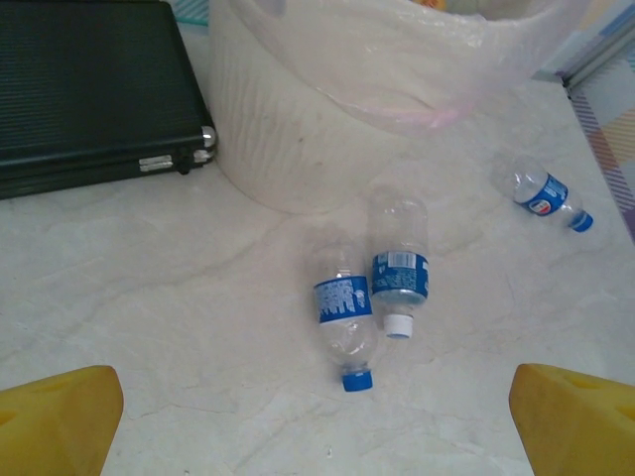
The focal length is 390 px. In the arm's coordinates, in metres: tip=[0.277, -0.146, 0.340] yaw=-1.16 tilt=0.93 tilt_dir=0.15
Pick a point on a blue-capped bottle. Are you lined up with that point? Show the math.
Blue-capped bottle: at (342, 297)
Spot straight below the gripper: (204, 411)
Error right in the picture: about 0.121 m
Error up in the picture: about 0.105 m
Picture right, in the arm's axes = (cos(yaw), sin(yaw)) = (cos(-1.16), sin(-1.16)) = (0.399, -0.917)
Picture up, in the arm's axes = (-sin(yaw), cos(yaw)) = (0.917, 0.399)
Move = error right * picture right + error up * picture up = 0.121 * (0.399, -0.917) + 0.105 * (0.917, 0.399) = (0.145, -0.069) m
Goal = tip + move = (0.277, -0.146) + (0.145, -0.069) = (0.422, -0.215) m
Length of the move = sqrt(0.145^2 + (-0.069)^2) = 0.161 m
Lined up (within 0.02 m)? 0.161 >= 0.02, so no
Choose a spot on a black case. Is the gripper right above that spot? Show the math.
Black case: at (102, 104)
Spot straight below the gripper: (204, 411)
Error right in the picture: about -0.132 m
Error up in the picture: about 0.277 m
Picture right, in the arm's axes = (cos(yaw), sin(yaw)) = (cos(-1.16), sin(-1.16)) = (0.399, -0.917)
Picture up, in the arm's axes = (-sin(yaw), cos(yaw)) = (0.917, 0.399)
Move = error right * picture right + error up * picture up = -0.132 * (0.399, -0.917) + 0.277 * (0.917, 0.399) = (0.201, 0.232) m
Goal = tip + move = (0.277, -0.146) + (0.201, 0.232) = (0.478, 0.086) m
Length of the move = sqrt(0.201^2 + 0.232^2) = 0.307 m
Lined up (within 0.02 m)? 0.307 >= 0.02, so no
